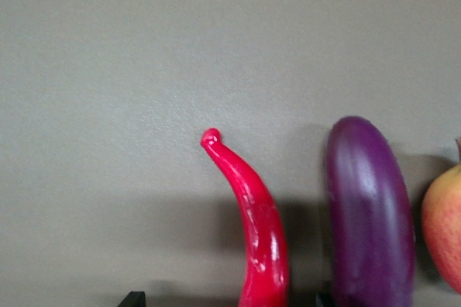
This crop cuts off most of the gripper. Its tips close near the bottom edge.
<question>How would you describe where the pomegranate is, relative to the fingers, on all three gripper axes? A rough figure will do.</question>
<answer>Right: 102 mm, up: 56 mm, back: 29 mm</answer>
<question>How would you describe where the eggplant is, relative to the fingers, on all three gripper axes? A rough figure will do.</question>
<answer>Right: 68 mm, up: 42 mm, back: 20 mm</answer>
